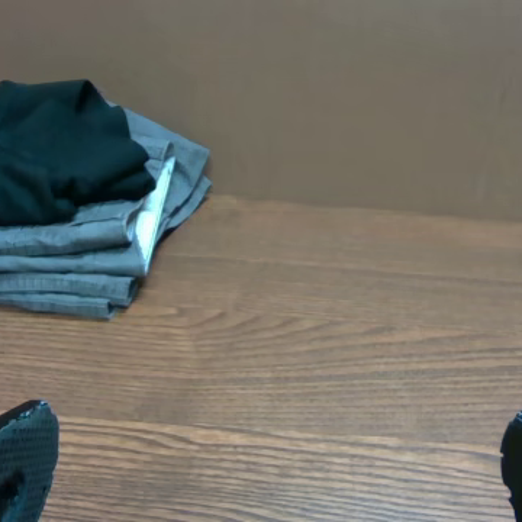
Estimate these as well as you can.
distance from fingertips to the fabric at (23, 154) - 404 mm
